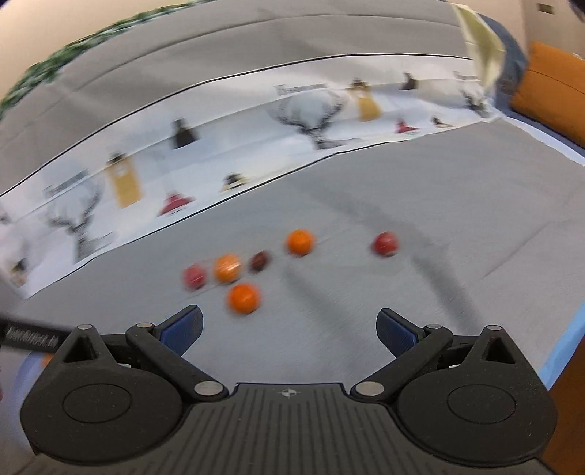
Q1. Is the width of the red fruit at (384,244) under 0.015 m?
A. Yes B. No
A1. B.

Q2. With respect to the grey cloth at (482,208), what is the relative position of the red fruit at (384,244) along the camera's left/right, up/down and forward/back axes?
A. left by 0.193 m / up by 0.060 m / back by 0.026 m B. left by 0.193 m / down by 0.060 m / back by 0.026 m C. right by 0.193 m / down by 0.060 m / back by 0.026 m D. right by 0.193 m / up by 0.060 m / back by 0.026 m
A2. B.

